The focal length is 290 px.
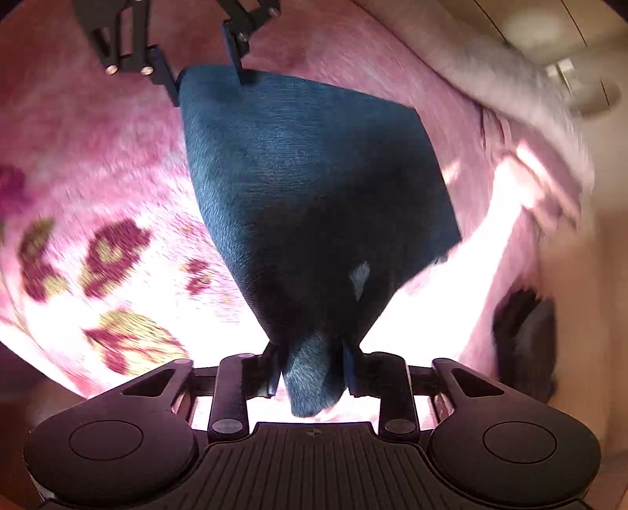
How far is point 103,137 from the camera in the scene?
0.190m

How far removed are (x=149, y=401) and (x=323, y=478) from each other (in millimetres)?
47

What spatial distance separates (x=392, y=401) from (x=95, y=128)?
0.957 feet

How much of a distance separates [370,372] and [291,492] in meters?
0.054

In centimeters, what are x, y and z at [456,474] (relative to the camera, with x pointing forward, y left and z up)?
(4.2, -2.8, -3.8)

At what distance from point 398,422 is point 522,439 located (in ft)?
0.102

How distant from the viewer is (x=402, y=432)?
0.186ft

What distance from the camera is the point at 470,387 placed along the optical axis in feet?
0.235

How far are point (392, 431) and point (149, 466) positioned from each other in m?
0.052

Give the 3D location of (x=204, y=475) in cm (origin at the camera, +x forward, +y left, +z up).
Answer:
(4.3, 2.0, -3.7)

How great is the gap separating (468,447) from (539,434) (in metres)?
0.019

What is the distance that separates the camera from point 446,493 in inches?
1.52

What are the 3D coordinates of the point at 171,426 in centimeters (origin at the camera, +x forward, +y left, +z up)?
(5.5, 3.1, -3.4)

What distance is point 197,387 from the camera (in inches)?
3.08

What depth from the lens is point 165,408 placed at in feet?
0.200

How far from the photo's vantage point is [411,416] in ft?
0.201

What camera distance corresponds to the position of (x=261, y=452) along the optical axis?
5.1cm

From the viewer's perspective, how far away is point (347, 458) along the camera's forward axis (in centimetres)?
5.0

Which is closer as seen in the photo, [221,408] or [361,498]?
[361,498]
